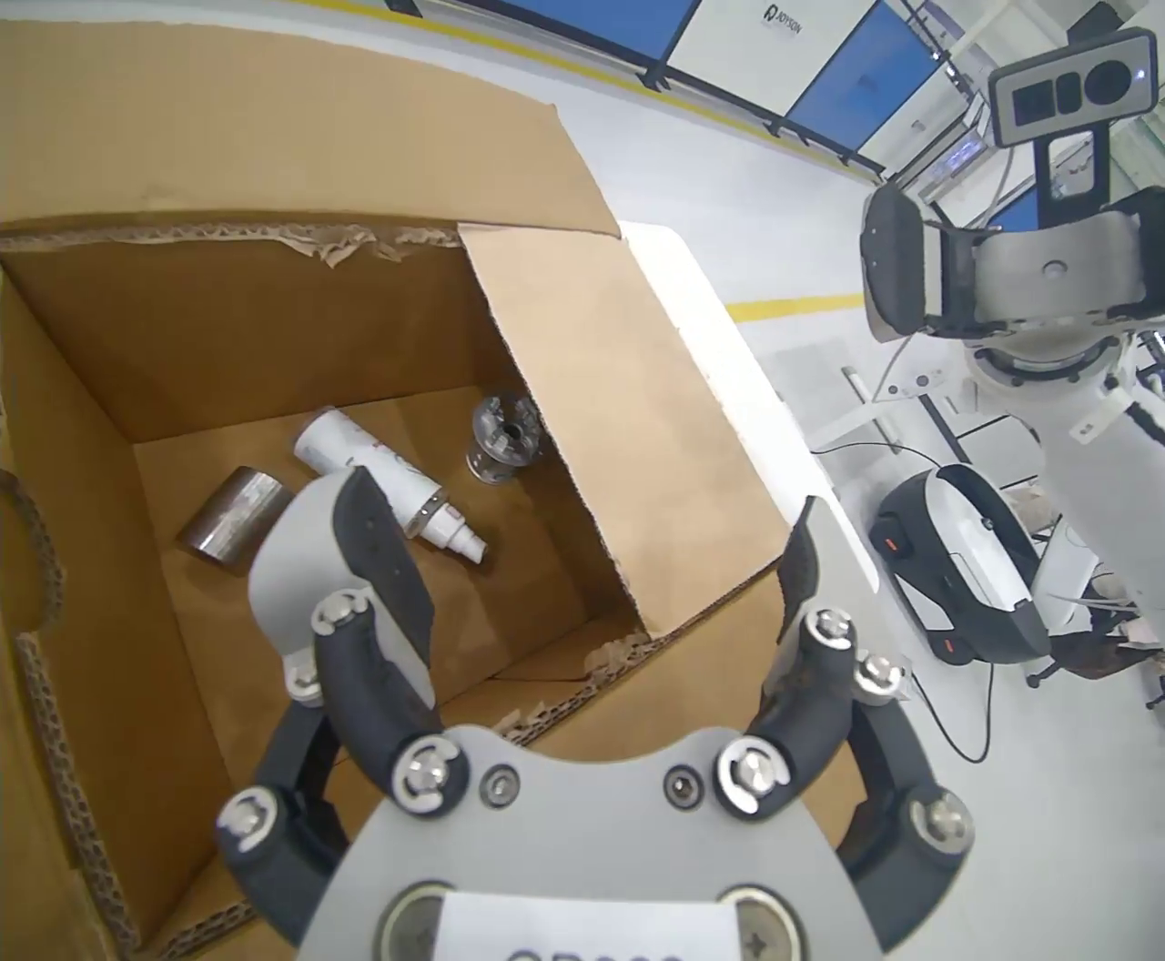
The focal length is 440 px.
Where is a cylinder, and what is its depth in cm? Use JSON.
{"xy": [248, 501], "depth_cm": 24.0}
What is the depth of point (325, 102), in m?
0.207
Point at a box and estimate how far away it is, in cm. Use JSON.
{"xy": [248, 231], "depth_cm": 17.8}
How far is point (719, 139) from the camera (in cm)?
267.1
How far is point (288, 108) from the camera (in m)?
0.195
